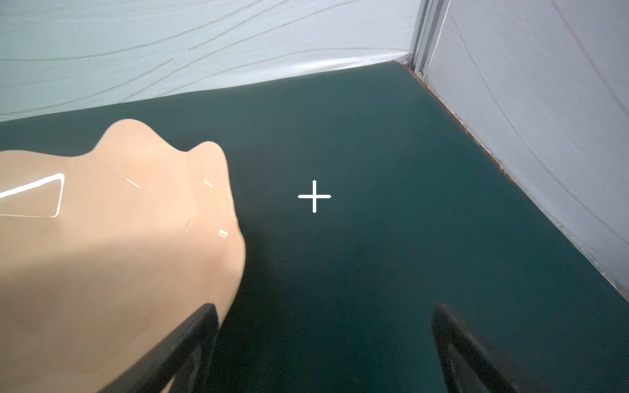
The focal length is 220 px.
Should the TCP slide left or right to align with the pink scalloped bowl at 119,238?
Left.
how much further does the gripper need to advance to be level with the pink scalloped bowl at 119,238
Around 9.5cm.
